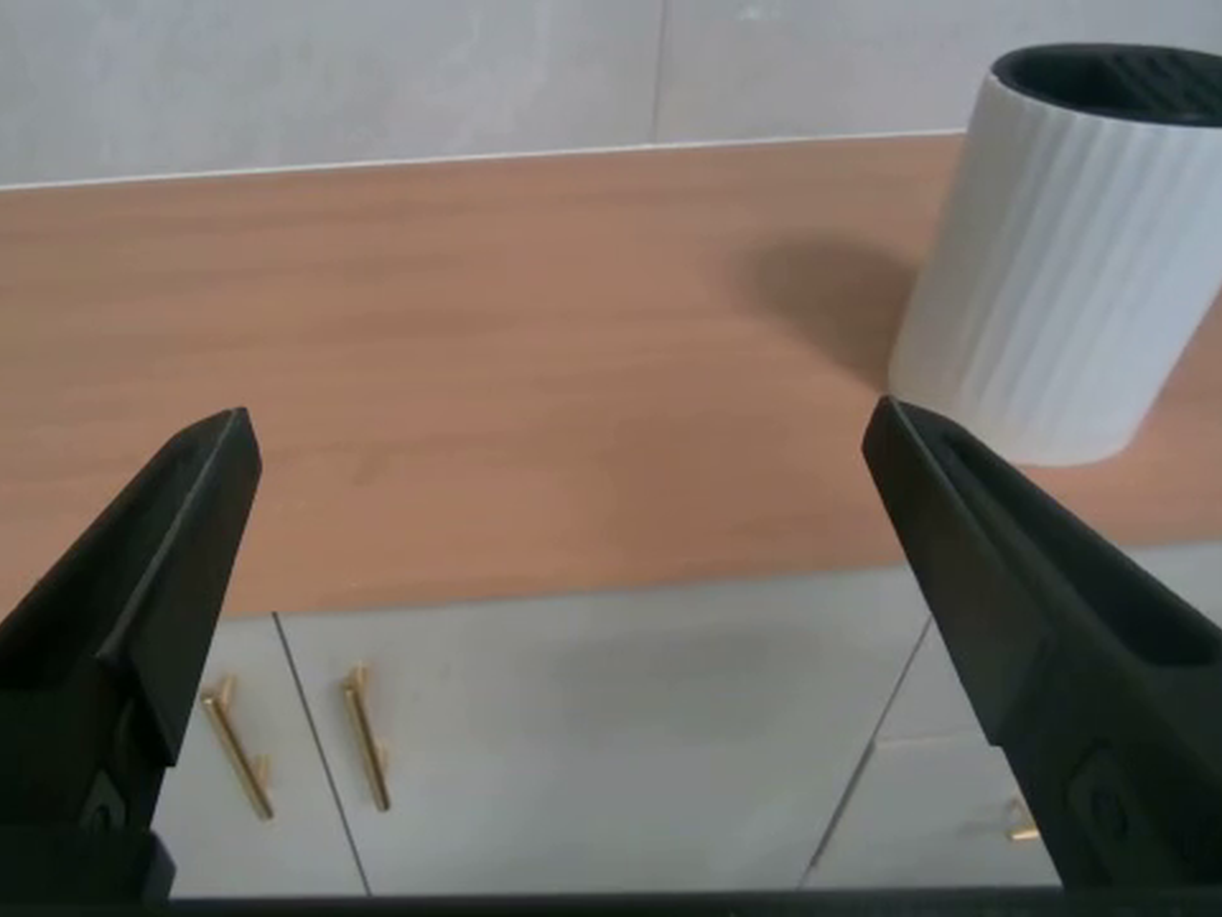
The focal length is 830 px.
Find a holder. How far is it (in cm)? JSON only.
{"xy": [1080, 255], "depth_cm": 39.7}
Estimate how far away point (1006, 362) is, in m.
0.45
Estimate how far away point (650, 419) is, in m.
0.52
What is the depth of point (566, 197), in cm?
79.6
